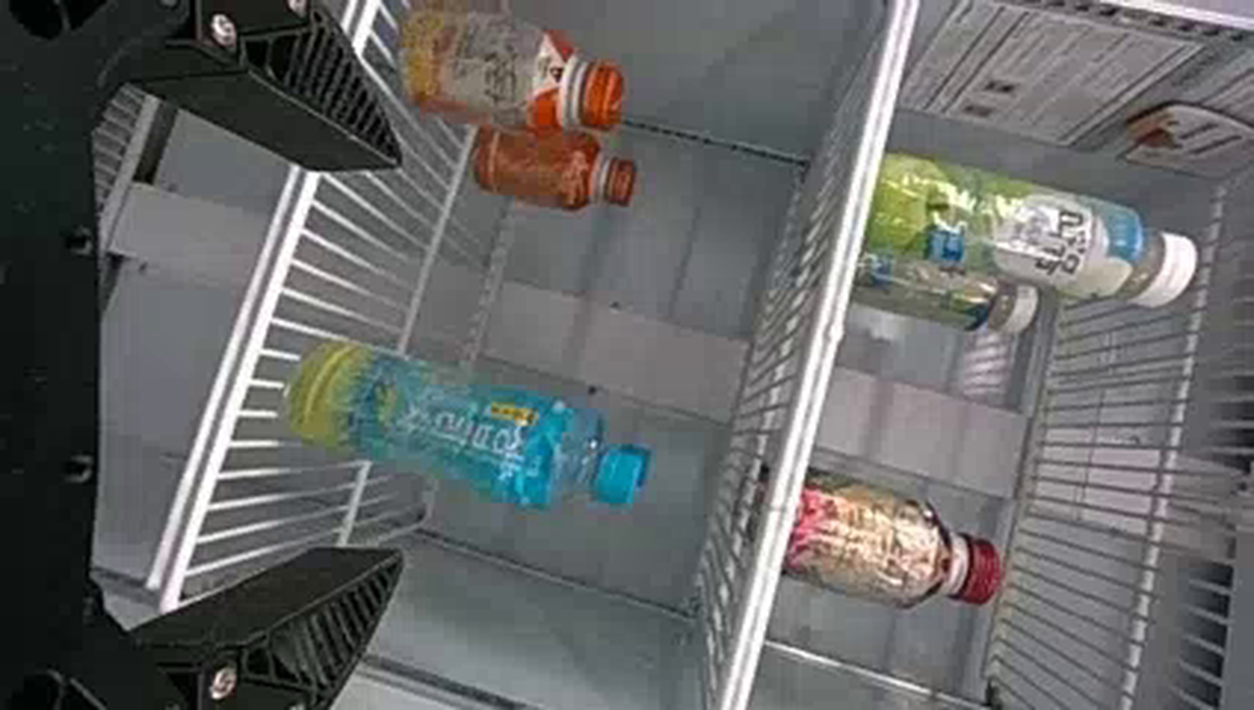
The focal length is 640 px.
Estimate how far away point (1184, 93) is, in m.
0.41
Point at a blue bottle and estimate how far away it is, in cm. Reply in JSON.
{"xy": [388, 406], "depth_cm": 35.7}
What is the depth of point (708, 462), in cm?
66.3
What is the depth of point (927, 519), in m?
0.35
